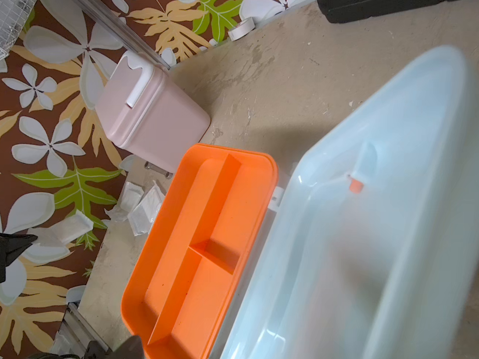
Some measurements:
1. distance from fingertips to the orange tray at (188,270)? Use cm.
About 20 cm
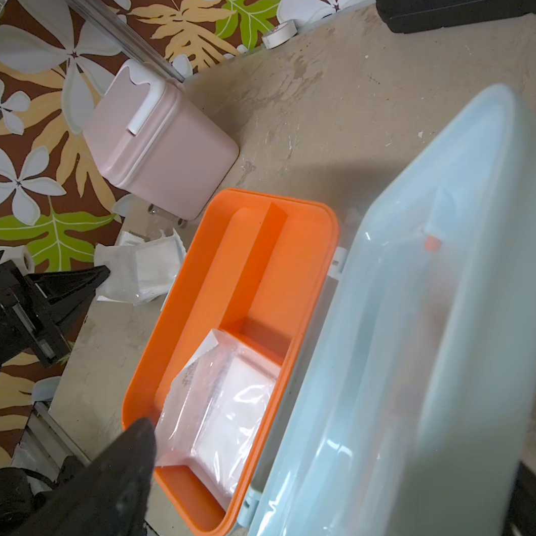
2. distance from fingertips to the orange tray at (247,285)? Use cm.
About 21 cm
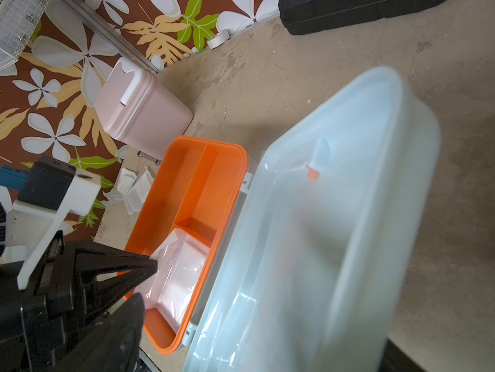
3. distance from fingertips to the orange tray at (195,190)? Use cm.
About 20 cm
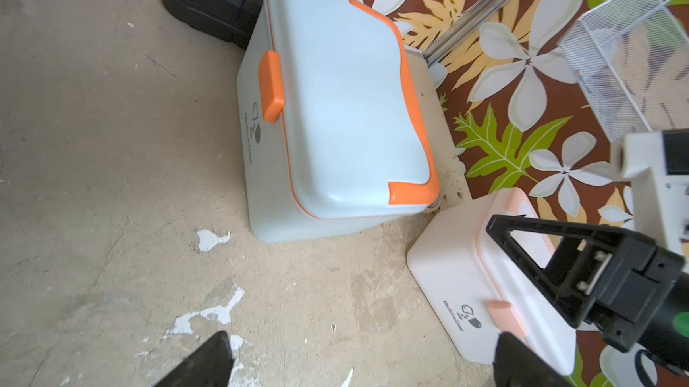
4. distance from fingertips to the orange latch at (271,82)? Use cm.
About 19 cm
